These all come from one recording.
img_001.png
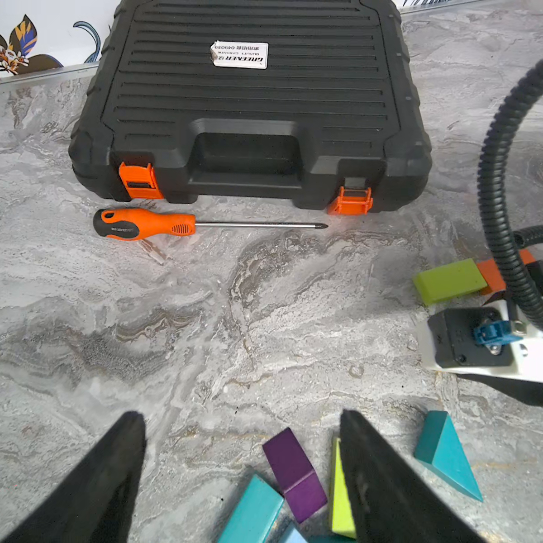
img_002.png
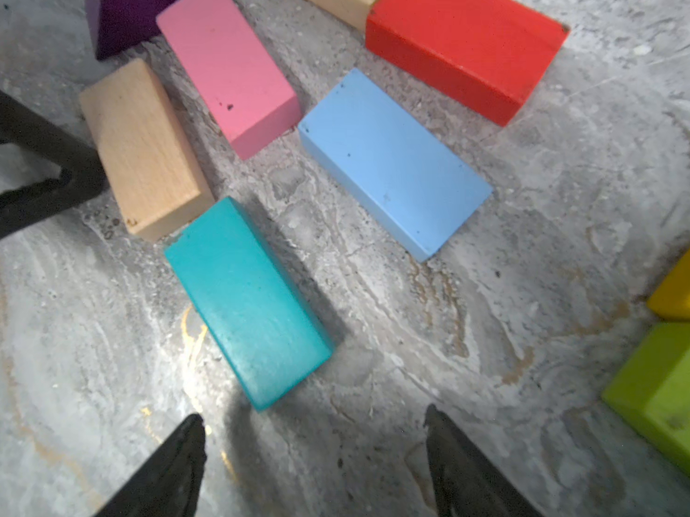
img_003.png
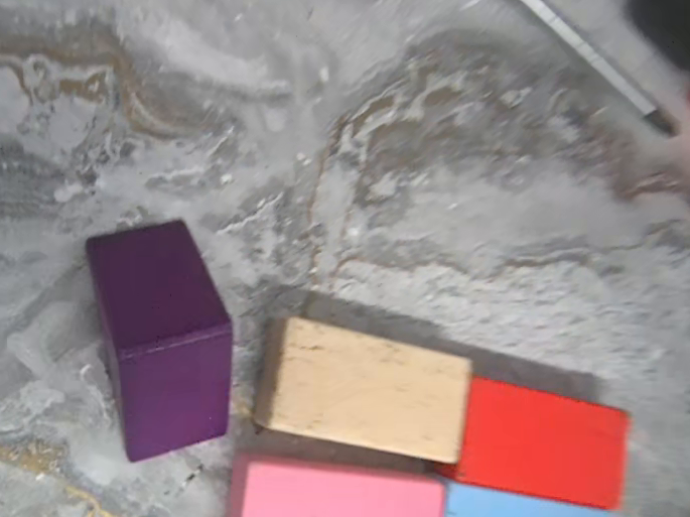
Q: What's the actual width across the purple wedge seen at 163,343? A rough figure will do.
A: I'd put it at 3 centimeters.
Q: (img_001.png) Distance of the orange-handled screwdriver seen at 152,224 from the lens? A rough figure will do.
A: 33 centimeters.
